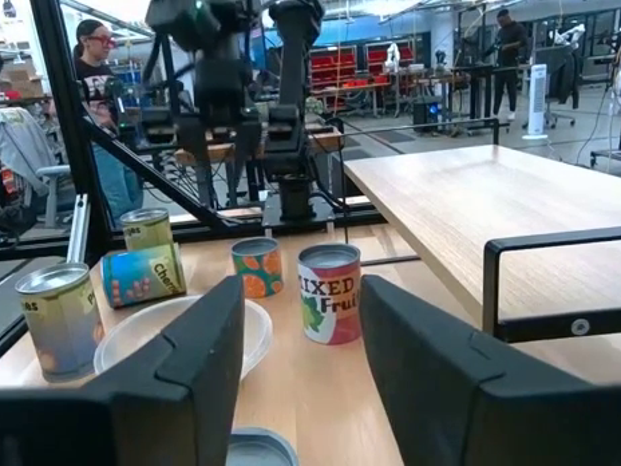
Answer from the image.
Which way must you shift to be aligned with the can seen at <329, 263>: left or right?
Right
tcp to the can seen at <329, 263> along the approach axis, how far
0.289m
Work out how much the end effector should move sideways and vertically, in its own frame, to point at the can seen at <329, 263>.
Right: 0.050m, then down: 0.130m
